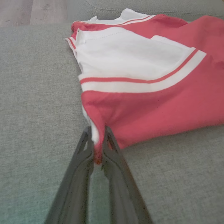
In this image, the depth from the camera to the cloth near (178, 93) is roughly 5.9in.
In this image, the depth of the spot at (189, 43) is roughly 8.6in.
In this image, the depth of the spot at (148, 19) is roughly 10.6in.
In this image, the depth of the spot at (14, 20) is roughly 38.5in.
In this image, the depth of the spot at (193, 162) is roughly 4.8in.
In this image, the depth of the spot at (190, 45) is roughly 8.4in.
